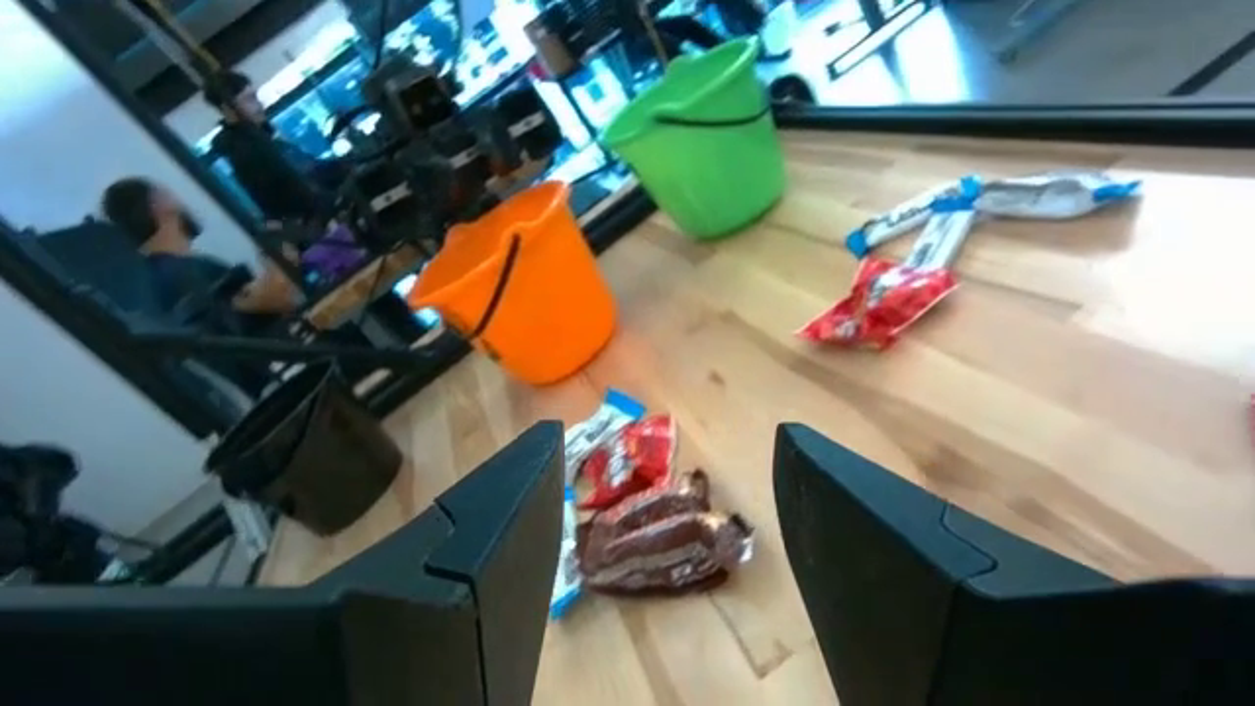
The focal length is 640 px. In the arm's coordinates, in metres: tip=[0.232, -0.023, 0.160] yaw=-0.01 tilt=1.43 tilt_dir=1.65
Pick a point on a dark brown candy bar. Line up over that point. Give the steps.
Dark brown candy bar: pixel (687, 548)
Spot straight below the gripper: below the picture
Error right in the picture ~ -0.074 m
Error up in the picture ~ 0.135 m
Picture right, in the arm's axes = (cos(yaw), sin(yaw)) = (cos(-0.01), sin(-0.01)) = (1.000, -0.010)
Picture up, in the arm's axes = (-sin(yaw), cos(yaw)) = (0.010, 1.000)
Move = error right * picture right + error up * picture up = -0.074 * (1.000, -0.010) + 0.135 * (0.010, 1.000) = (-0.073, 0.136) m
Goal = tip + move = (0.232, -0.023) + (-0.073, 0.136) = (0.159, 0.113) m
Length of the move = sqrt((-0.073)**2 + 0.136**2) = 0.154 m
Lined up before moving (within 0.02 m)? 0.154 >= 0.02, so no
